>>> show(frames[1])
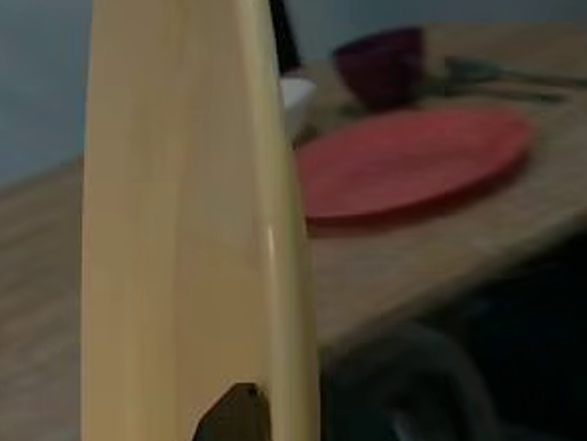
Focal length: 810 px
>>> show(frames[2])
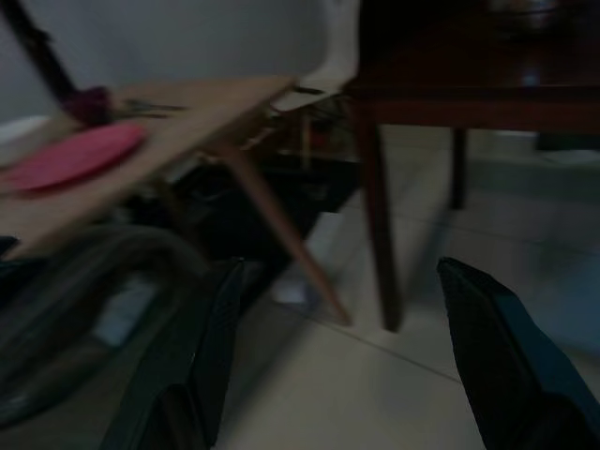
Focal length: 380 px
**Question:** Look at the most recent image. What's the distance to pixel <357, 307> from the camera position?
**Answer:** 106.2 centimeters

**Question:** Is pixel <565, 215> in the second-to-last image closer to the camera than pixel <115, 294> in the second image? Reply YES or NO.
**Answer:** YES

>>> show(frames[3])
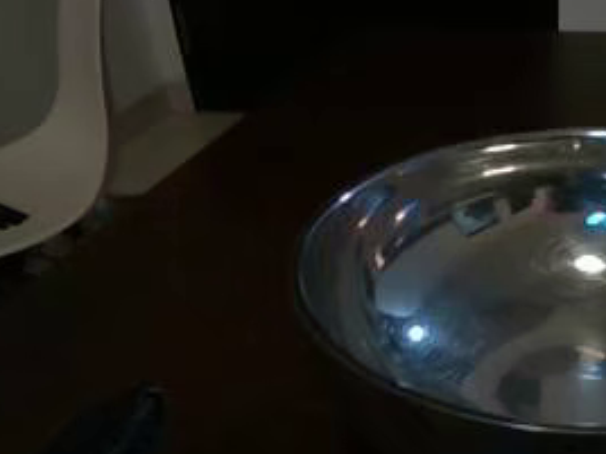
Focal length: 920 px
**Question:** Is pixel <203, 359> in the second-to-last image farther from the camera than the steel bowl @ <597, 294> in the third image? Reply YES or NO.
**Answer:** NO

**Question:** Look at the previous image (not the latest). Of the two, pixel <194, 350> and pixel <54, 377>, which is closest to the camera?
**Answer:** pixel <194, 350>

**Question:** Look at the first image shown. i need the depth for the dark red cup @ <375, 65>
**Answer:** 82.6 centimeters

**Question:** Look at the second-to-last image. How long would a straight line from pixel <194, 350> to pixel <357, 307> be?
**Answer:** 103.0 centimeters

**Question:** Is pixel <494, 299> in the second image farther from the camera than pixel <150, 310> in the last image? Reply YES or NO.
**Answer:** NO

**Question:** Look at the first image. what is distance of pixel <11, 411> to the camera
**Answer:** 42.6 centimeters

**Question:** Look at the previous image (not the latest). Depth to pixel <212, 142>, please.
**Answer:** 57.0 centimeters

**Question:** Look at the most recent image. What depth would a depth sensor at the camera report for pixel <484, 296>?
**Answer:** 31.6 centimeters

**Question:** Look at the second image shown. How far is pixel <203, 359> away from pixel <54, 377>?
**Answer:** 70.5 centimeters

